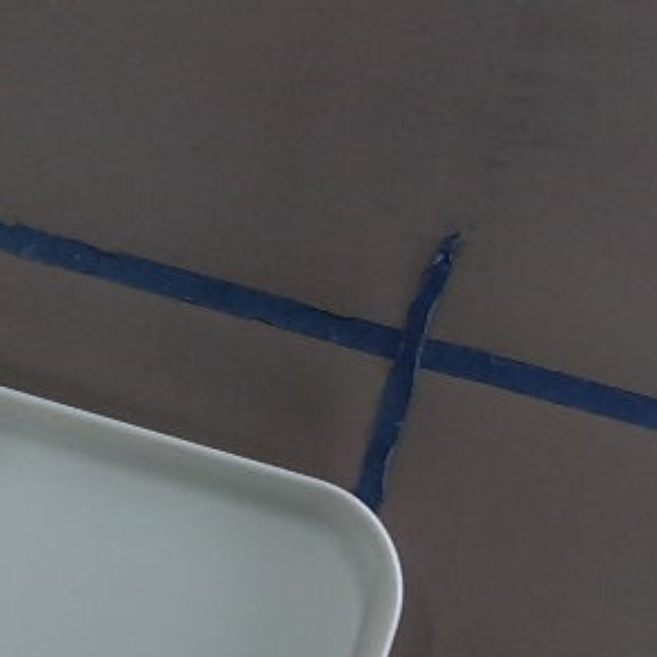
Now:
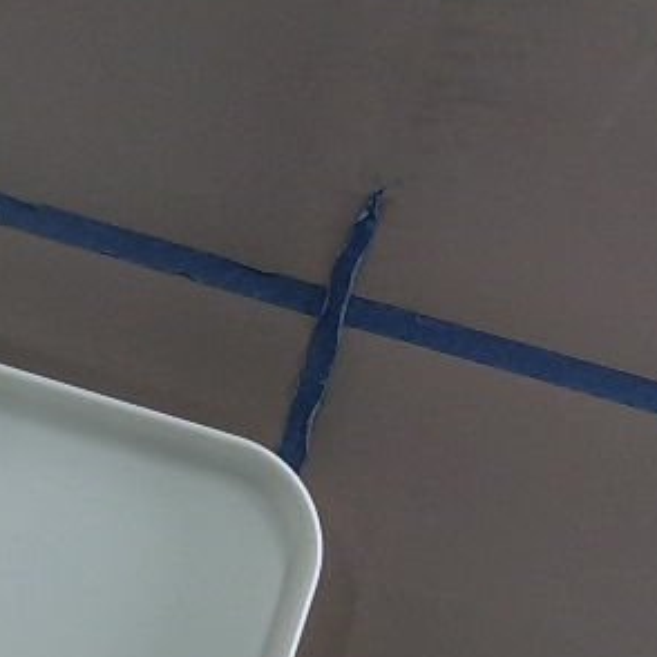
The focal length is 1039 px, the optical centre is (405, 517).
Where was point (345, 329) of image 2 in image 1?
[421, 371]
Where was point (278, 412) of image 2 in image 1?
[355, 453]
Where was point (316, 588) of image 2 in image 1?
[396, 627]
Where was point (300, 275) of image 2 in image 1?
[376, 319]
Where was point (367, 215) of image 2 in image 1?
[442, 259]
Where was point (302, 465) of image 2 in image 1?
[380, 506]
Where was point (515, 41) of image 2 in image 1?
[583, 86]
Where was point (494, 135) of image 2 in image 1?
[565, 178]
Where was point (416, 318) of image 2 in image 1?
[490, 359]
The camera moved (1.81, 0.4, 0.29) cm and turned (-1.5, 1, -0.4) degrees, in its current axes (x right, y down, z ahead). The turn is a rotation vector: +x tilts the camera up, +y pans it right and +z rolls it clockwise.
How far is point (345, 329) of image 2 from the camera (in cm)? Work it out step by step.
Same point in image 1: (421, 371)
Lens distortion: small
With the camera's turn undone = (421, 371) rotated by (1.5, -1, 0.4) degrees = (404, 343)
Parallax in x = 404 - 345 = 59 px
Pixels from centre = 404 - 405 = -1 px
Depth = (focal length * move right - pixels from centre * move ahead) / parallax = (1039 * 1.81 - (-1) * 0.29) / 59 = (1880.59 - (-0.29)) / 59 = 1880.88 / 59 = 31.9 cm
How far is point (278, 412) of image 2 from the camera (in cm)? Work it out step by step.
Same point in image 1: (355, 453)
Lens distortion: small
With the camera's turn undone = (355, 453) rotated by (1.5, -1, 0.4) degrees = (337, 425)
Parallax in x = 337 - 278 = 59 px
Pixels from centre = 337 - 405 = -68 px
Depth = (focal length * move right - pixels from centre * move ahead) / parallax = (1039 * 1.81 - (-68) * 0.29) / 59 = (1880.59 - (-19.72)) / 59 = 1900.31 / 59 = 32.2 cm
